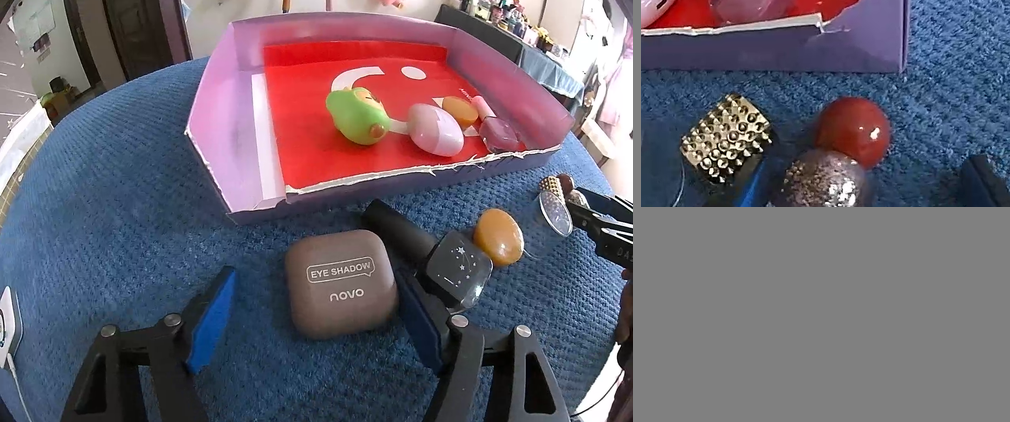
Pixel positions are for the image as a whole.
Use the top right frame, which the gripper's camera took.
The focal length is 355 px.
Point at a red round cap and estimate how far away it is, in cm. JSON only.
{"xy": [853, 132], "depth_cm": 11.4}
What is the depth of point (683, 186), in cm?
12.4
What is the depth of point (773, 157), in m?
0.132
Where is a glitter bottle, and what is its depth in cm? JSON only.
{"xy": [825, 203], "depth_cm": 9.8}
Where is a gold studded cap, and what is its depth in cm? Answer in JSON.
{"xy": [727, 146], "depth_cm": 11.3}
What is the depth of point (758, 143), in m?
0.116
